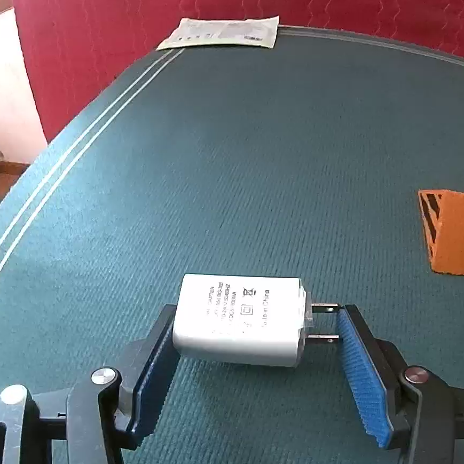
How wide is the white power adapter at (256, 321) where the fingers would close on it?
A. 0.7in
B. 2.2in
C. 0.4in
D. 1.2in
D
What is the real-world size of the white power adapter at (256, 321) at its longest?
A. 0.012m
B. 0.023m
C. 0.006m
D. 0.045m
D
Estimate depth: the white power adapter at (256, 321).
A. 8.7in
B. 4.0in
B
